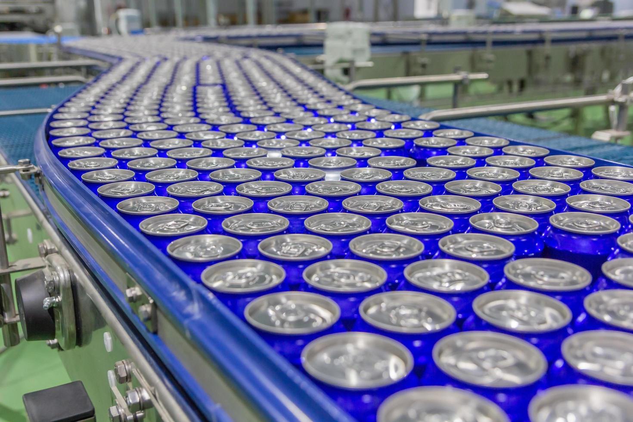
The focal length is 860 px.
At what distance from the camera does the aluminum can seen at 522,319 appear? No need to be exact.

45 centimetres.

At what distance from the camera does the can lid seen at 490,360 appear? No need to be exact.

42 centimetres.

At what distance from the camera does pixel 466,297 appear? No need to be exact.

46 centimetres.

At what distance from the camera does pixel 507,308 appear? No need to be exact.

46 centimetres.

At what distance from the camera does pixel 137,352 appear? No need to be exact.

56 centimetres.

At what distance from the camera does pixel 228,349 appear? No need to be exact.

43 centimetres.

